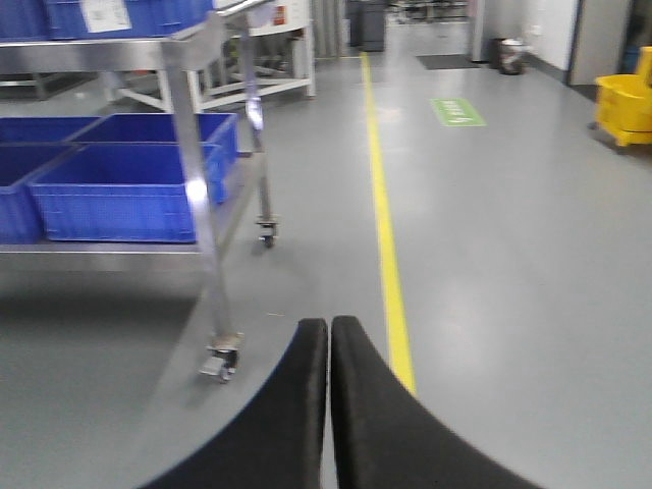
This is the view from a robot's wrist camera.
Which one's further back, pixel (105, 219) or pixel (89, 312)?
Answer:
pixel (89, 312)
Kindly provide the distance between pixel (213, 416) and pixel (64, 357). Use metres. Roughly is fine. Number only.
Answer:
0.5
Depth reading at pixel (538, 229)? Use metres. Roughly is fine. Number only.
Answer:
2.1
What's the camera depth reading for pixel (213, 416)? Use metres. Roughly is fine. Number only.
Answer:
1.3
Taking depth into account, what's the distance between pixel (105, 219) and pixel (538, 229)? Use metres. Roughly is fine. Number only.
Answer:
1.7
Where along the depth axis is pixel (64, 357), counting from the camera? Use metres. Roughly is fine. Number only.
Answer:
1.5
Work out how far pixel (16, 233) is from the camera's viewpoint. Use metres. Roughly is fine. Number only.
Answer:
1.3
